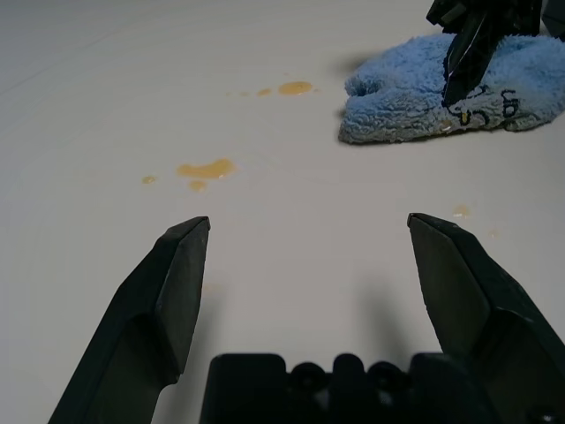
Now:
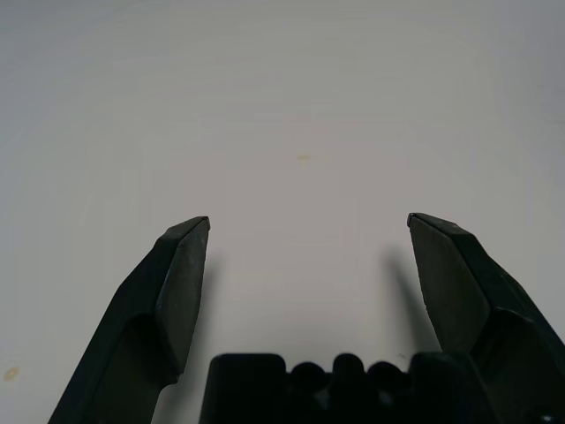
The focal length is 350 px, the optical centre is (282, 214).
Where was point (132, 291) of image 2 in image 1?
on the gripper
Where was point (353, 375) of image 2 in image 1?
on the gripper
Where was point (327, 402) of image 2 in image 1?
on the gripper
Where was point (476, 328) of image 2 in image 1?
on the gripper
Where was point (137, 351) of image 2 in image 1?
on the gripper
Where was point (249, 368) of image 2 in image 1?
on the gripper
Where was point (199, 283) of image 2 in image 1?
on the gripper
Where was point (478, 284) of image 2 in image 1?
on the gripper
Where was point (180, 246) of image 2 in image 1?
on the gripper
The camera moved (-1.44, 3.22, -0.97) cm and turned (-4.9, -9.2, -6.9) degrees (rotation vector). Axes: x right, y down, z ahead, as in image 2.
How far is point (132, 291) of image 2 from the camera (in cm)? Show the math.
Match in image 1: it moves with the camera, so can't triangulate
Estimated depth ≈ 7.7 cm
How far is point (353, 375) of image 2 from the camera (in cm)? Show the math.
Match in image 1: it moves with the camera, so can't triangulate
Estimated depth ≈ 6.0 cm
